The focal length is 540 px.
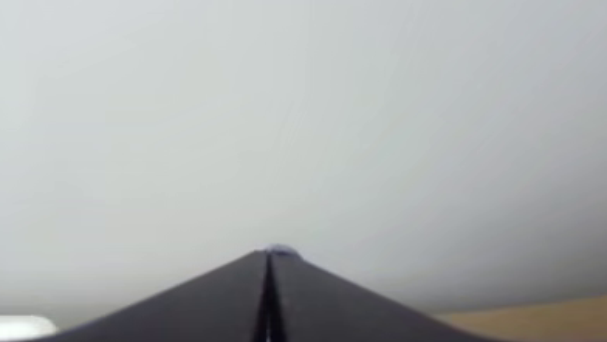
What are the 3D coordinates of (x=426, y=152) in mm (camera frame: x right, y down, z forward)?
(112, -16, 478)

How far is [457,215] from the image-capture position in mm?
495

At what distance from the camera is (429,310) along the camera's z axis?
0.536 metres

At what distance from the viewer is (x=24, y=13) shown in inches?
19.63

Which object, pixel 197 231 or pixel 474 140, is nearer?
pixel 474 140

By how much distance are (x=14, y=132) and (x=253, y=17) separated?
1.051ft

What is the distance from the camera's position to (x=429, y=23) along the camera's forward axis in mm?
436

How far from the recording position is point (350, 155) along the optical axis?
0.492 metres

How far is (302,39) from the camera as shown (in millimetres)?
460

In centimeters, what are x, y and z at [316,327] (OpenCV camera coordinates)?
(0.2, 1.9, 6.4)

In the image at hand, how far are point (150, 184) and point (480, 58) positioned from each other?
349mm

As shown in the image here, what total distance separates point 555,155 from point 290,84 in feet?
0.838

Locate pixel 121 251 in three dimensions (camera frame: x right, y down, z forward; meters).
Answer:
(-0.207, 0.095, 0.584)

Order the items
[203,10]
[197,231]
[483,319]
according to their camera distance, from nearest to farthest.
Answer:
[483,319] < [203,10] < [197,231]

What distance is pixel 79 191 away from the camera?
56.5 cm

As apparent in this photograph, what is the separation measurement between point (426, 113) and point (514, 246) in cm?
16.4

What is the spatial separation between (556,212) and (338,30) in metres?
0.272

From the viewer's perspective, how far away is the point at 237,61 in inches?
18.81

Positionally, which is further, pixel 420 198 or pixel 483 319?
pixel 420 198

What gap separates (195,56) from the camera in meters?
0.483

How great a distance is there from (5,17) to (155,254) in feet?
1.034

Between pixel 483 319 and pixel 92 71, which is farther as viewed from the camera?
pixel 92 71

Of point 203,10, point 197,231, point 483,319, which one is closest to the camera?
point 483,319
